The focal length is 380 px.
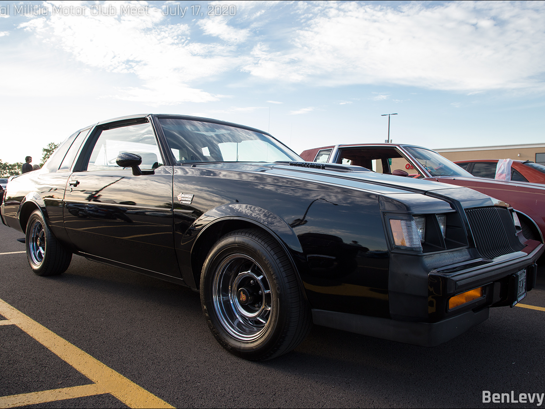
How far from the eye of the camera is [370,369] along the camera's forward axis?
2229mm

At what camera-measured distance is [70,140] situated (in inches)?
166

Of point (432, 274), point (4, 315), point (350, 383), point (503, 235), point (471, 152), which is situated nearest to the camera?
point (432, 274)

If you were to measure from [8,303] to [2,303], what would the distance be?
56mm

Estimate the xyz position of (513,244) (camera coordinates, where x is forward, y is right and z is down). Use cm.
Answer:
(251, 161, 27)

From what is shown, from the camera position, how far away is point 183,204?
2590mm

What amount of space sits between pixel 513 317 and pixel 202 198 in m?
2.80

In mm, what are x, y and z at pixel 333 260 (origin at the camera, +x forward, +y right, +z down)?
(1938, 313, 287)

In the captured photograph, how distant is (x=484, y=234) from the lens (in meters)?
2.26

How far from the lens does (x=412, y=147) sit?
17.2ft

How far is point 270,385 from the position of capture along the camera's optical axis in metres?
2.03

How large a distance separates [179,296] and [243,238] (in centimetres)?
162

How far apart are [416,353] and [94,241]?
2739 mm

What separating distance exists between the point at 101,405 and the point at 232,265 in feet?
3.28

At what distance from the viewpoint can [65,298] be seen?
3.44 meters

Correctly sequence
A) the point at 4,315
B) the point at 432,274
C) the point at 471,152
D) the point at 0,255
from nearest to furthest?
the point at 432,274 < the point at 4,315 < the point at 0,255 < the point at 471,152

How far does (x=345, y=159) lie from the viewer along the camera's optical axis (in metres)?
5.77

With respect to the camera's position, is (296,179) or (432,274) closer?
(432,274)

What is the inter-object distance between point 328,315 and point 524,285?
1.29 metres

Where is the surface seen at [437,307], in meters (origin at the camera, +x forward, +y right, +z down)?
(1.74, 0.76, 0.47)

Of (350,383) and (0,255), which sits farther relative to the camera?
(0,255)

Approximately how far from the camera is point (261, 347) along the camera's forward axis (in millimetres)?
2171

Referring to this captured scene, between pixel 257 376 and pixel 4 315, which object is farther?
pixel 4 315
